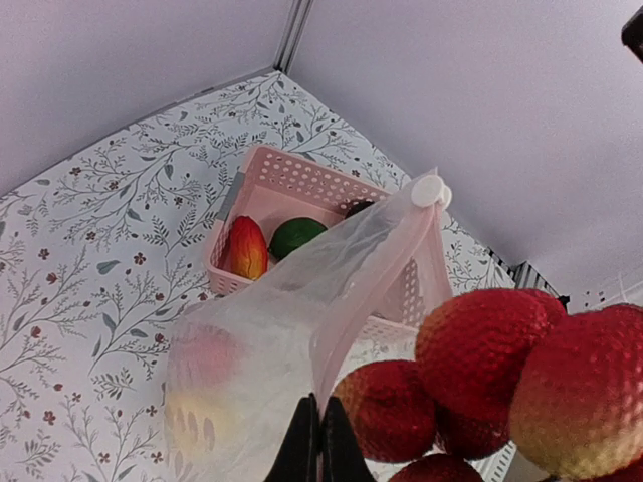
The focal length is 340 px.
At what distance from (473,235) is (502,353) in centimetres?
68.1

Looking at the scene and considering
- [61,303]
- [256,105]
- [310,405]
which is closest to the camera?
[310,405]

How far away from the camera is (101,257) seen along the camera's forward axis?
1.276 feet

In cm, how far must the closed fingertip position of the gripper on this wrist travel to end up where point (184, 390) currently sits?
30.1

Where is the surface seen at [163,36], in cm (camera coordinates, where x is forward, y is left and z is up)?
(44.8, 24.9, 32.2)

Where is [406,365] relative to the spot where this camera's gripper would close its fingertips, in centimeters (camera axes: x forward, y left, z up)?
(0.7, -2.7, 1.1)

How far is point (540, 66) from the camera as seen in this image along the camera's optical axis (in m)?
0.442

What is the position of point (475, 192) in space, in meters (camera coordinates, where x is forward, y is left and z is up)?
(0.658, -0.327, 0.092)

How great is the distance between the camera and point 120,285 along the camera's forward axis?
38.0cm

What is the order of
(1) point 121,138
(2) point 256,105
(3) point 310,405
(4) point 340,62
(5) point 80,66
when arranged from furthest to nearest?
(4) point 340,62, (2) point 256,105, (1) point 121,138, (5) point 80,66, (3) point 310,405

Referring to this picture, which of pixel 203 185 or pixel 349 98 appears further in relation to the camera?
pixel 349 98

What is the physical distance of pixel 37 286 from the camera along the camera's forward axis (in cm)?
33.5

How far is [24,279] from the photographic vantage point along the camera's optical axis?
331 millimetres

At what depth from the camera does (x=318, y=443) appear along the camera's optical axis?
7.5 cm

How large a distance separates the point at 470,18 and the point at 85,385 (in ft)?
2.556

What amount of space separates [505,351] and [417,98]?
2.122 feet

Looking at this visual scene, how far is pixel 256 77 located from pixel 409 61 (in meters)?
0.324

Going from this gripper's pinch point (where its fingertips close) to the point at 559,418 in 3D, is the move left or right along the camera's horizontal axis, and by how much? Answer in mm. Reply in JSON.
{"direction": "right", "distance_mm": 42}

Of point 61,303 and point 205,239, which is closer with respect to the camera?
point 61,303

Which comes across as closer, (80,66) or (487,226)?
(80,66)

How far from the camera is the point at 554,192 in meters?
0.548

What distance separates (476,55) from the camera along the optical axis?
502 millimetres

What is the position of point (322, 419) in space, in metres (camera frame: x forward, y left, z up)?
(0.082, -0.001, -0.048)

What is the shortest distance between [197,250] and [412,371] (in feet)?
1.301

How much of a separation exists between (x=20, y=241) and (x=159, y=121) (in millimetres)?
310

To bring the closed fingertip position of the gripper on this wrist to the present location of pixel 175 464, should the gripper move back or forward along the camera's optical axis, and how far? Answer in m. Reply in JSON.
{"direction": "forward", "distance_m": 0.203}

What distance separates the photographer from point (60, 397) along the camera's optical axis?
0.937ft
